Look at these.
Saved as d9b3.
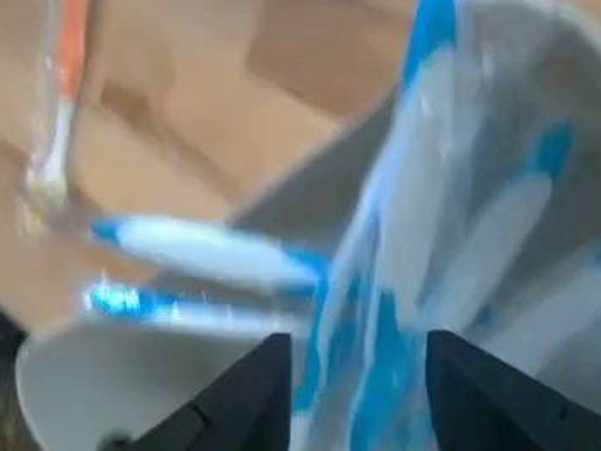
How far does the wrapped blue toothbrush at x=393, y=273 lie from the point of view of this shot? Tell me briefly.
Roughly 5.4 inches from the viewpoint.
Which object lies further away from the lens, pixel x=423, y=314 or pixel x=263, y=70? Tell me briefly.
Pixel x=263, y=70.
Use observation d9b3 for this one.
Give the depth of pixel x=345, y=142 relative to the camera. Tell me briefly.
It's roughly 8.0 inches from the lens.
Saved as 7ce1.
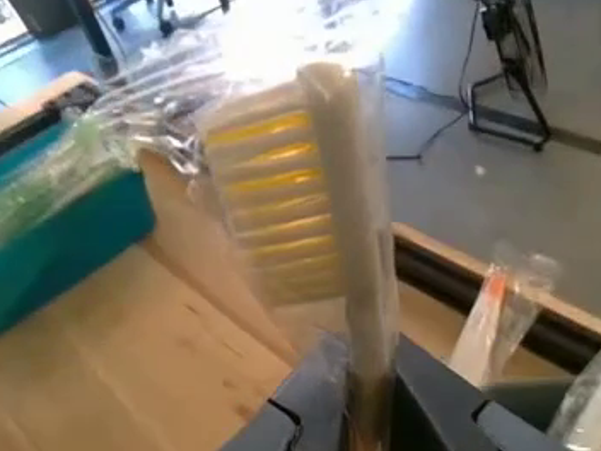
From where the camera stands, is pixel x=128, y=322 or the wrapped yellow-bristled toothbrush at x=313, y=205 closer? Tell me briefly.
The wrapped yellow-bristled toothbrush at x=313, y=205 is nearer.
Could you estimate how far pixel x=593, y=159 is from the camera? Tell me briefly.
The depth is 68.3 inches.
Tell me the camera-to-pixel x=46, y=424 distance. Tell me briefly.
13.9 inches.
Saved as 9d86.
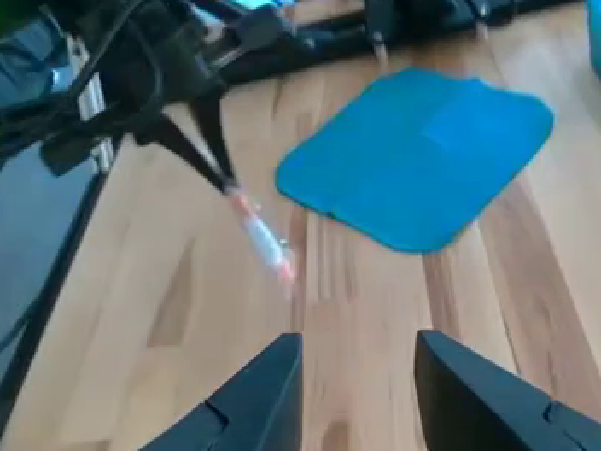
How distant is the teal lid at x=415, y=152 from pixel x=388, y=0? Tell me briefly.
~9.0 inches
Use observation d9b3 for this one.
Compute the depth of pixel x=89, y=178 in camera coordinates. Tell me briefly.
About 10.5 inches.
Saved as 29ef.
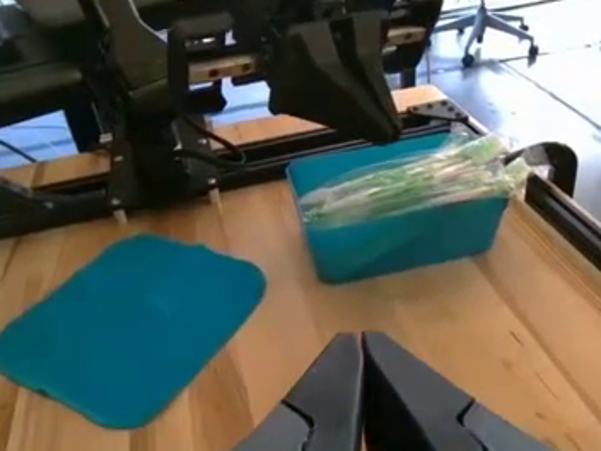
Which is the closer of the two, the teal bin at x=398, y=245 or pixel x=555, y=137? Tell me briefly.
The closer one is the teal bin at x=398, y=245.
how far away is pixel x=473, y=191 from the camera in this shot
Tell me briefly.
The depth is 18.0 inches.
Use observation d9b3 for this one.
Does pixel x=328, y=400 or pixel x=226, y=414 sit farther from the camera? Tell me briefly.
Pixel x=328, y=400.
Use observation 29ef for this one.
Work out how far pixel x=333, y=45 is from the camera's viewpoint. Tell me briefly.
Depth: 13.1 inches.
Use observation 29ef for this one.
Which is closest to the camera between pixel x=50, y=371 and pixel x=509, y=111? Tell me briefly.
It looks like pixel x=50, y=371 is nearer.
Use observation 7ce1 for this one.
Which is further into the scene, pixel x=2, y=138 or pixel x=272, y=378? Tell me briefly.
It would be pixel x=2, y=138.
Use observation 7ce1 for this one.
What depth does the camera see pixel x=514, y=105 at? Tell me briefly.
77.9 inches, roughly.
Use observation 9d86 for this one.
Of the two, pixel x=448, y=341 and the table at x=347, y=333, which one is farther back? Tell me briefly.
My answer is the table at x=347, y=333.
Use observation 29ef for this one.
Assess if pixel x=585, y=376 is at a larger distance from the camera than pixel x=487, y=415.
Yep
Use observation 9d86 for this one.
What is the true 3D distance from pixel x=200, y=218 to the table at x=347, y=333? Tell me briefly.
About 7.8 inches.
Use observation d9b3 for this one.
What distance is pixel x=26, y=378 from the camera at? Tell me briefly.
The depth is 7.3 inches.
